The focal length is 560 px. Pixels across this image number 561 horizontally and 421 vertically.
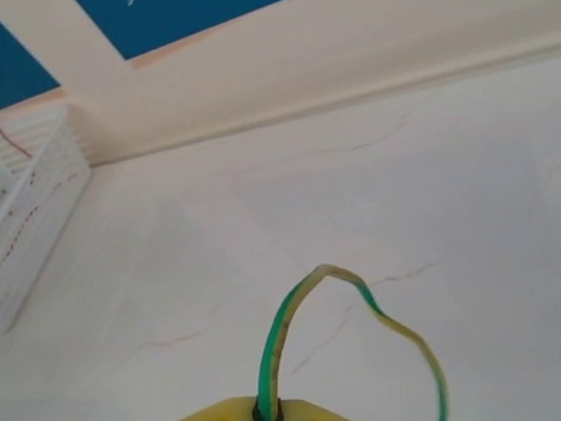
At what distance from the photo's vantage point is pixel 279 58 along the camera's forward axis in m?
0.636

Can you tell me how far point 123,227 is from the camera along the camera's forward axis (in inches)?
27.31

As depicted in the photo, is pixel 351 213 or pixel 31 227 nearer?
pixel 351 213

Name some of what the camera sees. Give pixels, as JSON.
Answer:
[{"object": "yellow-green cable", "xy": [299, 300]}]

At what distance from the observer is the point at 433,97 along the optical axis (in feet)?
1.852

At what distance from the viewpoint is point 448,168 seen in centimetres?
49.6

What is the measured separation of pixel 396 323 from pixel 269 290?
13.0 centimetres

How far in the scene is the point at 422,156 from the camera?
1.710 ft

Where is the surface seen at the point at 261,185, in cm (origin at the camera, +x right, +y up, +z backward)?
(-2.1, 2.8, -61.2)

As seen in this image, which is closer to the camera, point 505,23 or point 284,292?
point 284,292

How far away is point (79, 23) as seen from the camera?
657 mm

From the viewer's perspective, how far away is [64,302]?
2.149 feet

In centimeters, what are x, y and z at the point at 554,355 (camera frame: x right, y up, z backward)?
(17.5, -9.3, -35.5)

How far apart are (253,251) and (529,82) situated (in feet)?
0.988

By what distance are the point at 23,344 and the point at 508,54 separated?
623 millimetres

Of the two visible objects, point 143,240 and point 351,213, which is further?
point 143,240

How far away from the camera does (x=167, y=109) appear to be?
2.437 ft

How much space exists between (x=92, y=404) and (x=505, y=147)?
449 mm
